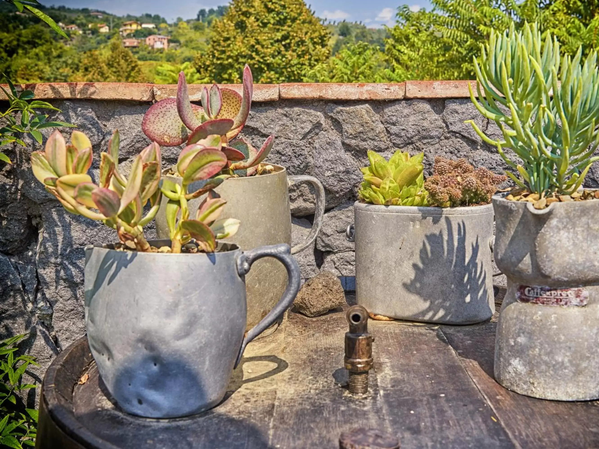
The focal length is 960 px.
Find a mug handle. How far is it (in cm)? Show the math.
Position in the image: (287, 295)
Edges: (235, 367), (277, 245)
Apparent size = √((277 − 235)² + (367 − 245)²) = 129 px
Physical size ≈ 9.3 cm
Distance = focal length × physical size / apparent size = 960 × 9.3 / 129 = 69.2 cm
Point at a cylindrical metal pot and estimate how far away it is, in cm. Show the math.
Position in the image: (173, 323)
Edges: (96, 362), (295, 261)
Apparent size = √((295 − 96)² + (362 − 261)²) = 223 px
Physical size ≈ 15.3 cm
Distance = focal length × physical size / apparent size = 960 × 15.3 / 223 = 65.9 cm
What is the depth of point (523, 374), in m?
0.704
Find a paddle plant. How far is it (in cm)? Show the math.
Position in the image: (137, 189)
Edges: (30, 163), (237, 221)
Apparent size = √((237 − 30)² + (221 − 163)²) = 215 px
Physical size ≈ 14.8 cm
Distance = focal length × physical size / apparent size = 960 × 14.8 / 215 = 66.1 cm
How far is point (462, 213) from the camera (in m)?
0.852
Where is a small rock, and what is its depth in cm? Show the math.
Position in the image: (320, 295)
Edges: (295, 310), (339, 282)
Apparent size = √((339 − 295)² + (310 − 282)²) = 52 px
Physical size ≈ 4.8 cm
Distance = focal length × physical size / apparent size = 960 × 4.8 / 52 = 88.6 cm
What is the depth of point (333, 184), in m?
1.074
